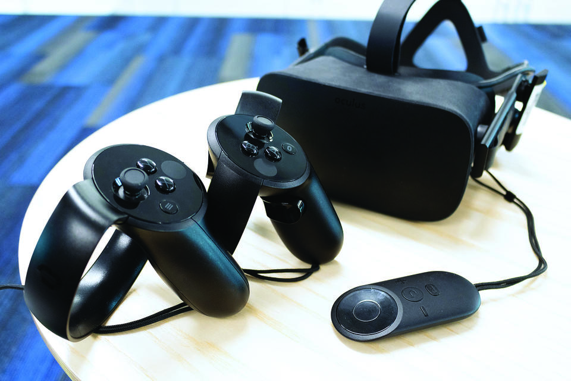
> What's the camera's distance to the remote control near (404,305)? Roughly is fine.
Maybe 43 cm.
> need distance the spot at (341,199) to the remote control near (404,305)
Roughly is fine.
13 cm or so.
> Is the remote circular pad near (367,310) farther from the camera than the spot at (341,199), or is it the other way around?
Farther: the spot at (341,199)
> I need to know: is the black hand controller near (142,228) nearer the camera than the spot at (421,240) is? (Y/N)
Y
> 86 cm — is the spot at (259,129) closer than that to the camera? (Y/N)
Y
